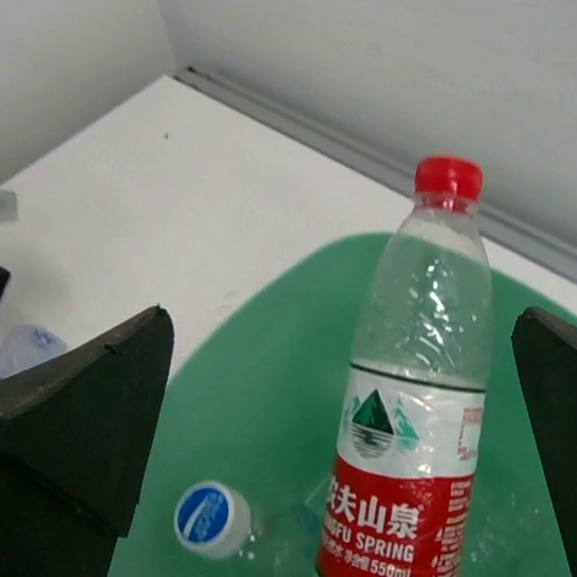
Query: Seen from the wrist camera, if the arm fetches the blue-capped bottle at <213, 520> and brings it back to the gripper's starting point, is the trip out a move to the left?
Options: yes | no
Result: yes
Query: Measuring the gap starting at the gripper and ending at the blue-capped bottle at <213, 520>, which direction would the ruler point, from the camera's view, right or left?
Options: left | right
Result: left
